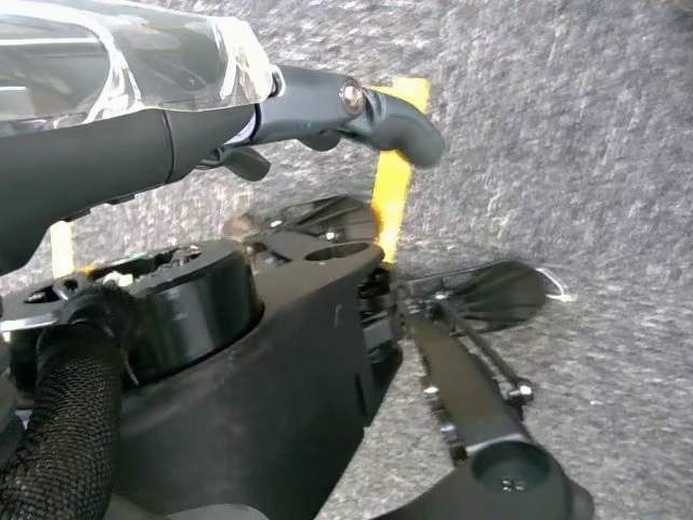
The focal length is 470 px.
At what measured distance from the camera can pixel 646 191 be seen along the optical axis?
400mm

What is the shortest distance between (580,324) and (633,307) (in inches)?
1.79

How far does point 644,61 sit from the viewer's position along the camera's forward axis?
1.225 feet

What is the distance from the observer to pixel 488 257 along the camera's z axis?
0.446 m

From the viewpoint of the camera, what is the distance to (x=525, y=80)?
1.297 ft

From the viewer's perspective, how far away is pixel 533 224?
0.429 meters

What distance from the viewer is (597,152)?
1.309 feet

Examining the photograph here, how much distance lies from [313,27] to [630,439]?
1.617 ft

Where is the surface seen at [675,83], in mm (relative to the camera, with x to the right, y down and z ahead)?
(252, -135, 373)

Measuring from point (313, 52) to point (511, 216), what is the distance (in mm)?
233

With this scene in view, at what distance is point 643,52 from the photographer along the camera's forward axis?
371mm

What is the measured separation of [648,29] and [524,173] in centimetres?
13.3

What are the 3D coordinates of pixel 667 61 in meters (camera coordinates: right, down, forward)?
(0.244, -0.151, 0.370)

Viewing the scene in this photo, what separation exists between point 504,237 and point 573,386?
16.4cm

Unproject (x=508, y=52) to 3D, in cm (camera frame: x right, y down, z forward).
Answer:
(13.2, -17.0, 39.2)

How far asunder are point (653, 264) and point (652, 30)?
18.7 centimetres

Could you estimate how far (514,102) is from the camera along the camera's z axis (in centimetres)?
40.2

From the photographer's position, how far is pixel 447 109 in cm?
41.6
